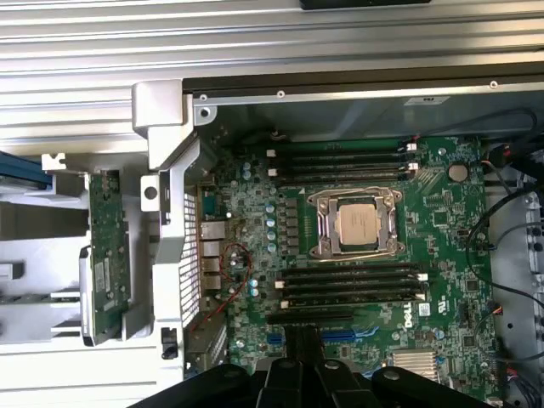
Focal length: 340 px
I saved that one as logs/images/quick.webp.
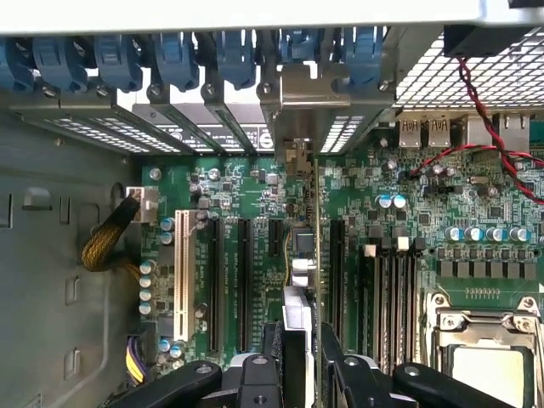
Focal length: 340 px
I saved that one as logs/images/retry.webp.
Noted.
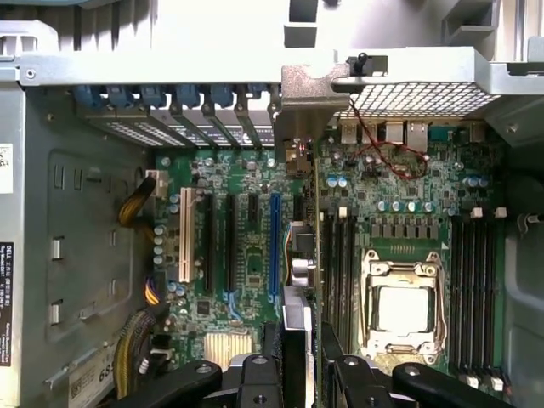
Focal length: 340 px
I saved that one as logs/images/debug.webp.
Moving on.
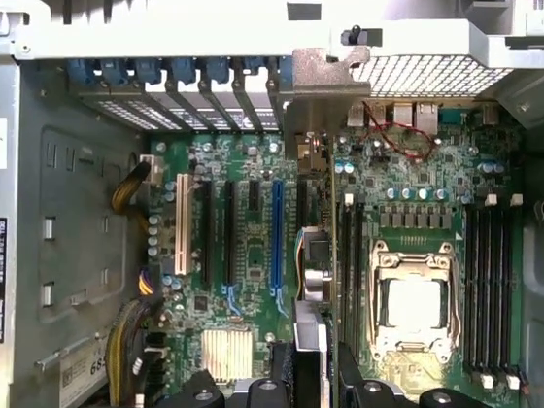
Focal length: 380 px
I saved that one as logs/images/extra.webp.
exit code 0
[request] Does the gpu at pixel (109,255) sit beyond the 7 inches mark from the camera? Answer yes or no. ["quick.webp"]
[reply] Yes
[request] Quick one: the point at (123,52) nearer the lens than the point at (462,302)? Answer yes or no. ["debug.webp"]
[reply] Yes
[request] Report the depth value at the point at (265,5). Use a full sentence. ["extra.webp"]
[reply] The depth of the point at (265,5) is 14.0 inches.
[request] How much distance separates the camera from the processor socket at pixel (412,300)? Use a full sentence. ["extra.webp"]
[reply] The picture puts the processor socket at pixel (412,300) at a depth of 12.4 inches.
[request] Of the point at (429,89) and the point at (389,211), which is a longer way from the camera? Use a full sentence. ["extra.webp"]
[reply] From the camera's viewpoint, the farther of the point at (429,89) and the point at (389,211) is the point at (389,211).
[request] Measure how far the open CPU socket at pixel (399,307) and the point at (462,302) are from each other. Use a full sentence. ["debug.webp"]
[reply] The estimated distance from the point at (462,302) to the open CPU socket at pixel (399,307) is 2.3 inches.
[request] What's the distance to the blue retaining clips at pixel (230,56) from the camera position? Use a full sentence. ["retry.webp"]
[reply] The blue retaining clips at pixel (230,56) sits 4.2 inches from the camera.
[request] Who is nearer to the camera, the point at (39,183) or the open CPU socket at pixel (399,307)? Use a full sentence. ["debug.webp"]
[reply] For the point at (39,183) versus the open CPU socket at pixel (399,307), closer to the camera is the point at (39,183).
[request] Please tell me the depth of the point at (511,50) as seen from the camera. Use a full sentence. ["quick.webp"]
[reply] The camera sees the point at (511,50) at a depth of 15.2 inches.
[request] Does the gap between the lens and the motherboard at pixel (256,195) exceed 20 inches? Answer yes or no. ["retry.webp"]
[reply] No
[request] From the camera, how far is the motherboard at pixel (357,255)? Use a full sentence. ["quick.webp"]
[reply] In camera coordinates, the motherboard at pixel (357,255) has a depth of 14.0 inches.
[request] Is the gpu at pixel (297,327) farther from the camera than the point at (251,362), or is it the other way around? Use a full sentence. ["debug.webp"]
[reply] Of the gpu at pixel (297,327) and the point at (251,362), the camera is farther from the gpu at pixel (297,327).
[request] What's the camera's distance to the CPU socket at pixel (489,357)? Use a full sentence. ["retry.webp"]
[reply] Relative to the camera, the CPU socket at pixel (489,357) sits at a depth of 8.3 inches.
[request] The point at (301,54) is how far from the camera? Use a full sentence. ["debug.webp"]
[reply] The point at (301,54) appears at a camera distance of 6.3 inches.
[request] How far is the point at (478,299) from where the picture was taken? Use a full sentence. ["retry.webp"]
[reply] The distance between the lens and the point at (478,299) is 8.6 inches.
